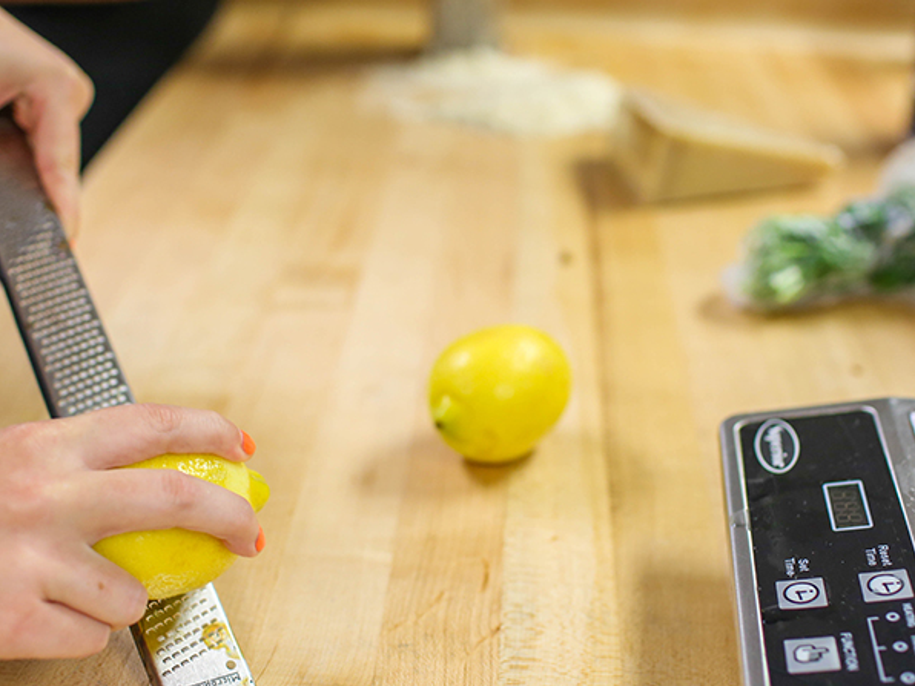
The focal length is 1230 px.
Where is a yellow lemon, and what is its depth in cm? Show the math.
Location: (183, 545)
Edges: (142, 582), (240, 464)
Size in the image = √((240 - 142)² + (582 - 464)²) = 153 px
True size ≈ 6.0 cm
Depth = focal length × true size / size in the image = 1230 × 6.0 / 153 = 48.2 cm
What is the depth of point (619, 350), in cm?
71.4
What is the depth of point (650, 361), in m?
0.704
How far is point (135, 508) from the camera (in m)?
0.455
